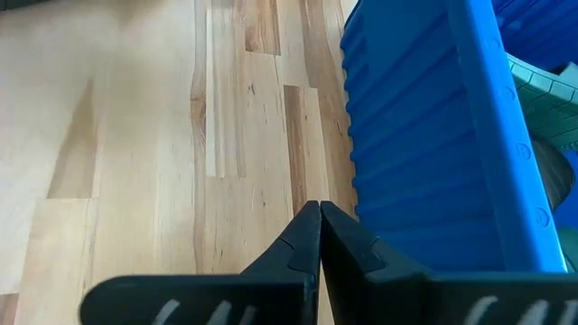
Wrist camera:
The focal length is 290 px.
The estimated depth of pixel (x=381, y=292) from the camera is 5.0 cm.
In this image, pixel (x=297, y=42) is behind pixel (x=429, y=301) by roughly 33.9 cm.
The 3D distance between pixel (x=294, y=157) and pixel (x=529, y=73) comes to 30.5 cm.
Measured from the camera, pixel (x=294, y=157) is 32.7 cm away.
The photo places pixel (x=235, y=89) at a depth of 32.6 cm.
